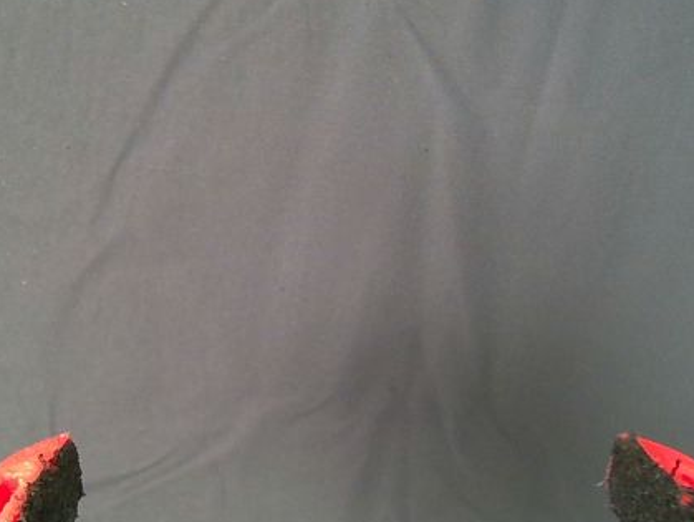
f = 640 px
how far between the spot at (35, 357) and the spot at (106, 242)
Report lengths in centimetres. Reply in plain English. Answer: Going straight from the spot at (35, 357) to the spot at (106, 242) covers 6.0 cm.
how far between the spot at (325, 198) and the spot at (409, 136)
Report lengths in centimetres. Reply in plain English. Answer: Going straight from the spot at (325, 198) to the spot at (409, 136) covers 4.2 cm.
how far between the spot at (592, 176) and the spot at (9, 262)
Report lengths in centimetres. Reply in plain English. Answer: Going straight from the spot at (592, 176) to the spot at (9, 262) covers 24.7 cm.
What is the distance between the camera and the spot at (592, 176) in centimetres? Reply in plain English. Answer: Relative to the camera, the spot at (592, 176) sits at a depth of 27.8 cm.
